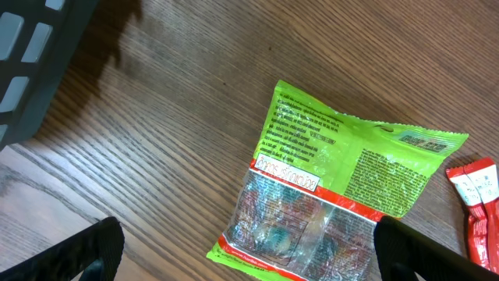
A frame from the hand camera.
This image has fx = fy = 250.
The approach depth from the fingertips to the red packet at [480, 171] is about 10 centimetres.
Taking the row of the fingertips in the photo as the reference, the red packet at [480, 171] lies above it.
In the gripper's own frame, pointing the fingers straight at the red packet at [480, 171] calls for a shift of 19 centimetres to the right and 4 centimetres down.
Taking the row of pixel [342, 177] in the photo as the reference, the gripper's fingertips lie below it.
